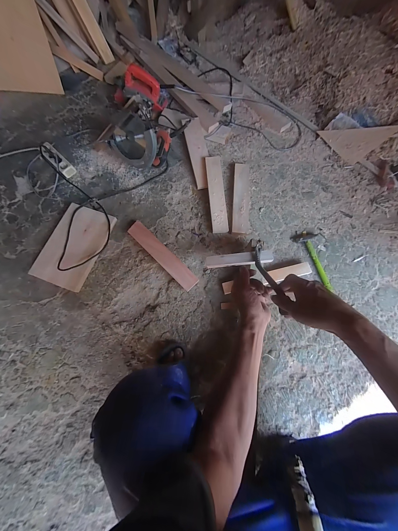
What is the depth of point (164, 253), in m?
0.751
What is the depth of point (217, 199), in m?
0.794
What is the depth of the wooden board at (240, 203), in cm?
82.9
